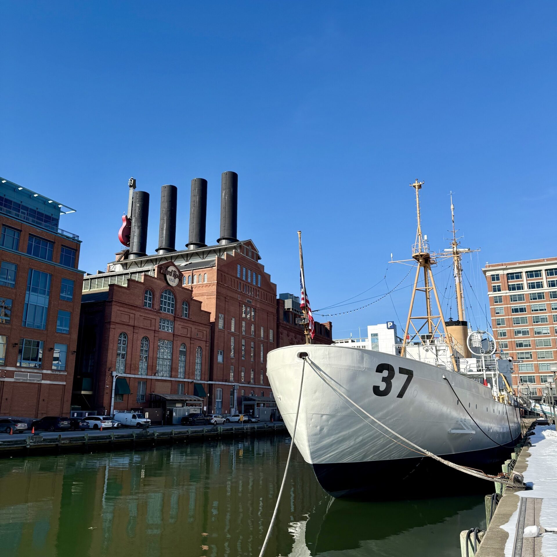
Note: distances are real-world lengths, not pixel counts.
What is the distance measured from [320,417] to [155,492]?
885 cm

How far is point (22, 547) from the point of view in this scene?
12.0 m

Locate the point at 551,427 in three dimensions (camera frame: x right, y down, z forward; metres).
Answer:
(25.04, 13.64, 42.47)

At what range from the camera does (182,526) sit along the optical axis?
14078mm

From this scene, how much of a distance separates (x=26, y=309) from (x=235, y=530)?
3688cm

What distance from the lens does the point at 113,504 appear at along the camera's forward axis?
16.9 m

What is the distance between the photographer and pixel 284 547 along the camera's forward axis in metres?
12.4

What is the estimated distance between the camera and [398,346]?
87.4 feet

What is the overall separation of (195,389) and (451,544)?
52.0 m

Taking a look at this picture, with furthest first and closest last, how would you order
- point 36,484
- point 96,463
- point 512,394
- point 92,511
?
point 512,394
point 96,463
point 36,484
point 92,511

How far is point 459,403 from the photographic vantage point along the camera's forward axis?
18.4m

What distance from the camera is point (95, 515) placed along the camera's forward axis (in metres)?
15.4

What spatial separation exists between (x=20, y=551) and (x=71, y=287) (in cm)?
3946

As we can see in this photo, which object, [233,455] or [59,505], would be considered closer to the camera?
[59,505]

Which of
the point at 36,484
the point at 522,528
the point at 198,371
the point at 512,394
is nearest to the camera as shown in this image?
the point at 522,528

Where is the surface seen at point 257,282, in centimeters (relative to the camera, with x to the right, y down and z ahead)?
(-355, 67, 7938)

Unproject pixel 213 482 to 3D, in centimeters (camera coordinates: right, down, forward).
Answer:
(-307, 958, 2180)

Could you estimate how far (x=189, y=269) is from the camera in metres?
72.6

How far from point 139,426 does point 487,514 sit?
41081mm

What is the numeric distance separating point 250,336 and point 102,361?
2927 centimetres

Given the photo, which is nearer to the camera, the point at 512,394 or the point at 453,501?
the point at 453,501

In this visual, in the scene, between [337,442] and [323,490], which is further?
[323,490]

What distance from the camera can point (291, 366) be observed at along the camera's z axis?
604 inches
